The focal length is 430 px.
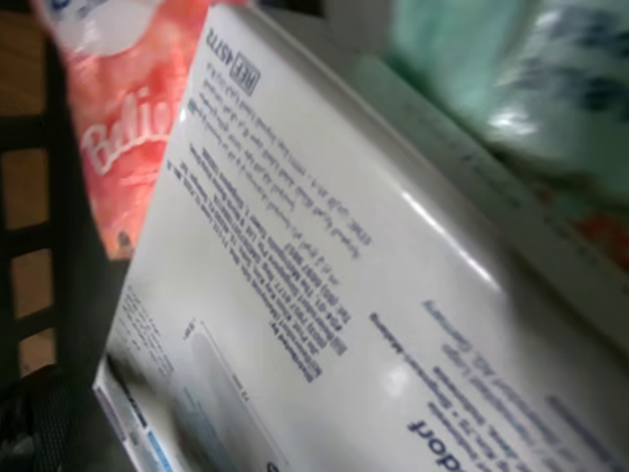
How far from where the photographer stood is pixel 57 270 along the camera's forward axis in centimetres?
15.0

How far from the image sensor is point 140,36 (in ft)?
0.281

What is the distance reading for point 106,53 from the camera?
0.091 m

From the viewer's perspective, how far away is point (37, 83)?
11.6 cm

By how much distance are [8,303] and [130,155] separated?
0.292ft

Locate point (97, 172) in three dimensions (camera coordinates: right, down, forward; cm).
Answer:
(-5.2, -1.5, 9.9)

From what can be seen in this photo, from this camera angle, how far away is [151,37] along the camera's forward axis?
8.4 centimetres

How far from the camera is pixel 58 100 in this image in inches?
4.85

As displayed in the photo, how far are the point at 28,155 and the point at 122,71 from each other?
0.188 ft

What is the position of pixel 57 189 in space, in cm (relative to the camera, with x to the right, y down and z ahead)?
(-8.5, -1.5, 13.5)

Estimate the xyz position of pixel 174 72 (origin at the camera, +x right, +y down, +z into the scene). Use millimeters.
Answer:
(-28, -33, 83)

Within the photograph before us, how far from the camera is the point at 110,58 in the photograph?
0.091 meters

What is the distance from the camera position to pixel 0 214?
124 mm

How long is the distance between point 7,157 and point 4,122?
0.011 meters

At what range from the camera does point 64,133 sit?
0.129 meters

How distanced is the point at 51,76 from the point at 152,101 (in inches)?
2.18

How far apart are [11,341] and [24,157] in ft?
0.228
